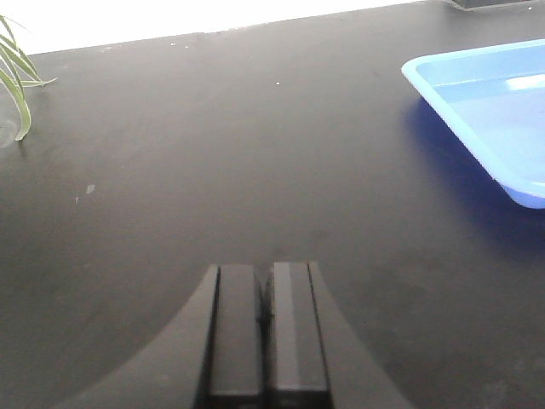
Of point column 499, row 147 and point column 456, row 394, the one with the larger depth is point column 499, row 147.
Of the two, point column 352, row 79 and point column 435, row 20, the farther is point column 435, row 20.
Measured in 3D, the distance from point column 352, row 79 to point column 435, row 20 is 25.0 centimeters.
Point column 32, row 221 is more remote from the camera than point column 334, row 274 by 9.2 centimeters.
